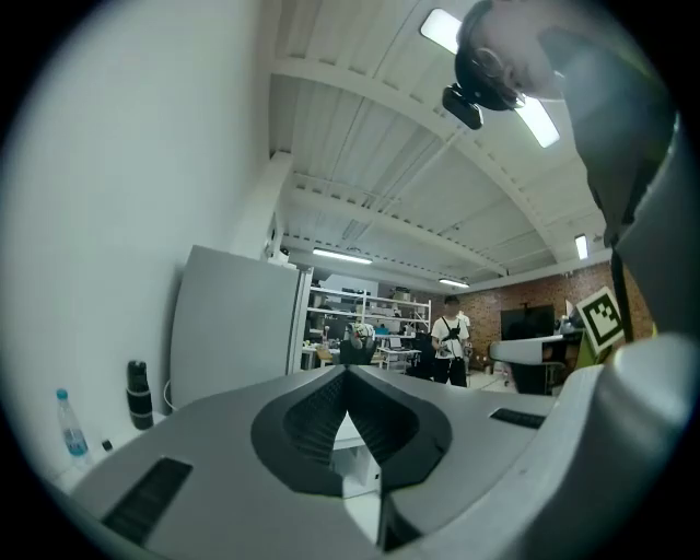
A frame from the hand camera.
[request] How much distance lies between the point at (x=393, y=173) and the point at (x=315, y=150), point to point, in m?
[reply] That's roughly 0.915 m.
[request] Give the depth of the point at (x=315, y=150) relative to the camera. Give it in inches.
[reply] 59.3 in or so.
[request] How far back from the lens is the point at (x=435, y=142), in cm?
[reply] Around 122.6 cm.
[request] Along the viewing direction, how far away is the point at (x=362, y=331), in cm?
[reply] I'd say 202.6 cm.
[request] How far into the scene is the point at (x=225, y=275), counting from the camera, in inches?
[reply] About 22.7 in.
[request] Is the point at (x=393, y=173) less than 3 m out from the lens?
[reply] Yes.
